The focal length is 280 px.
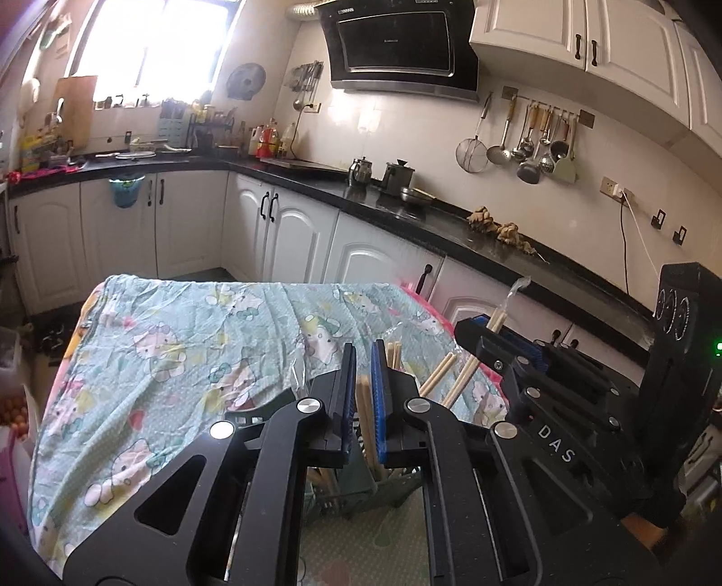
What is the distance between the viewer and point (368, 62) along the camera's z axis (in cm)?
110.7

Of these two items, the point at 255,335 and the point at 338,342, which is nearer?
the point at 255,335

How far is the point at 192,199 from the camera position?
1180mm

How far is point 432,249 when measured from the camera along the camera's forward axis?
2.399ft

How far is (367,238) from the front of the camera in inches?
33.56

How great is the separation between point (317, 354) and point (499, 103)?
125.5 cm

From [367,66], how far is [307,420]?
1.602 meters

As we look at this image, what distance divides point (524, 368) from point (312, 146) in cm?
182.3

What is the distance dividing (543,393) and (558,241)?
1.152 meters

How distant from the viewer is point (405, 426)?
75 millimetres

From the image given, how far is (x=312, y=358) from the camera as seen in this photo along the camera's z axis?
16.88 inches

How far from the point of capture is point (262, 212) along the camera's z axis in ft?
3.819

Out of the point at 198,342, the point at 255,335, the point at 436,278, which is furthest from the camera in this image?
the point at 436,278

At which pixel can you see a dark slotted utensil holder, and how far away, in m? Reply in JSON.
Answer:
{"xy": [361, 492], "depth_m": 0.176}

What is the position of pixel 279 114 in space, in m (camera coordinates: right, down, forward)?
(-0.601, -1.278, 1.706)

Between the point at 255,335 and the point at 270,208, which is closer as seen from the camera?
the point at 255,335

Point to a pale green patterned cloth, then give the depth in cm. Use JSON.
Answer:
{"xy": [190, 356], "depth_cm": 35.3}

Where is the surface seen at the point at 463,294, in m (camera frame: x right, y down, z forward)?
(0.272, 0.018, 0.701)

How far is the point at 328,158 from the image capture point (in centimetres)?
155.8
